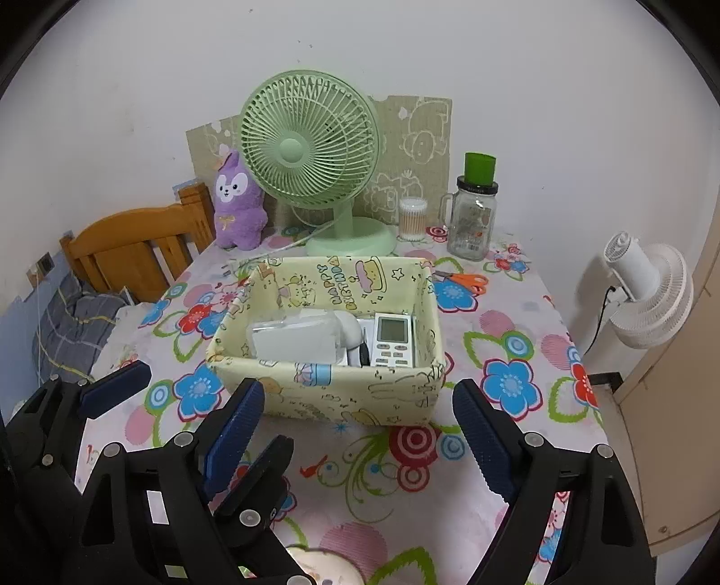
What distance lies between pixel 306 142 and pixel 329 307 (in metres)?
0.214

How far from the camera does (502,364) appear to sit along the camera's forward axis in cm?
29.7

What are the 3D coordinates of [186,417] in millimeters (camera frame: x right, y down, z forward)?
(-202, 130, 264)

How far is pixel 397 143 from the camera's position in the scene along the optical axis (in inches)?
18.93

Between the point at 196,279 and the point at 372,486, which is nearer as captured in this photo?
the point at 372,486

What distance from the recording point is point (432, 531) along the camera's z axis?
172 millimetres

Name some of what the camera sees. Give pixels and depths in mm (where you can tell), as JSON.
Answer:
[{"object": "display", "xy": [393, 340], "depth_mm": 304}, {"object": "green desk fan", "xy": [310, 158], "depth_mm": 315}, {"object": "clear plastic case", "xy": [294, 340]}, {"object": "yellow cartoon-print fabric basket", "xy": [342, 396], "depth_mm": 214}, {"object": "wooden headboard", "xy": [130, 243], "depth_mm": 655}, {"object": "white fan", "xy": [648, 293]}]

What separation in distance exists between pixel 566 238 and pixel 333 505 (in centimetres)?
73.6

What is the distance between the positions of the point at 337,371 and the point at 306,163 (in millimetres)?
273

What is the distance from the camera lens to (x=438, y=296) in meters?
0.398

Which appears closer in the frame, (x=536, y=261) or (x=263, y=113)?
(x=263, y=113)

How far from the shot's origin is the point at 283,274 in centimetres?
32.3

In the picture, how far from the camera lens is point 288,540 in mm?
171

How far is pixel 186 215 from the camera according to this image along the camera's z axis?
0.578 m

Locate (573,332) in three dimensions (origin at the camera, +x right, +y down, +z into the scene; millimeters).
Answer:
(734, 83, 732)

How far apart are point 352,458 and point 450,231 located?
15.79 inches

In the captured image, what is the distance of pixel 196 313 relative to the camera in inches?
15.93

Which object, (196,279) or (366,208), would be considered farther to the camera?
(366,208)
